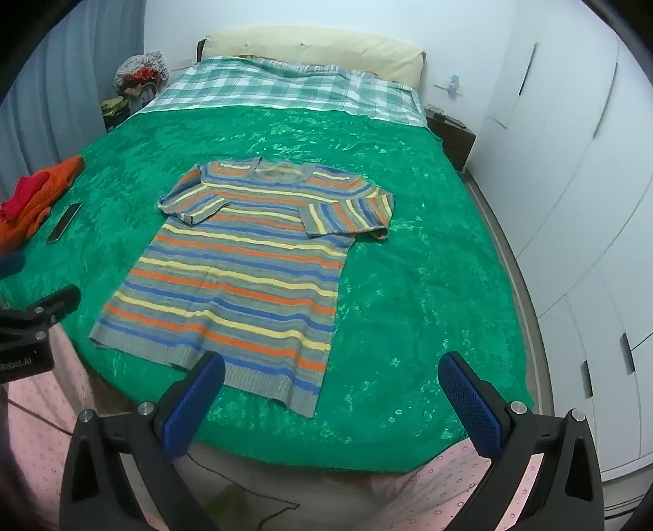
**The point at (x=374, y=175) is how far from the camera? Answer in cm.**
It's about 59.4 centimetres away.

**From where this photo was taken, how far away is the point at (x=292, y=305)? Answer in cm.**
Roughly 34.0 centimetres.

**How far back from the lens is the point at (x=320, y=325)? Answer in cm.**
That's 32.8 centimetres.

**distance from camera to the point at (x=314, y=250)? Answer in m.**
About 0.408 metres.

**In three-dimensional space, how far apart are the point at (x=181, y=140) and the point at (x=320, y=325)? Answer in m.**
It comes to 0.832 metres.

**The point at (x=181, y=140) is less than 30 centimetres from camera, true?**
No.

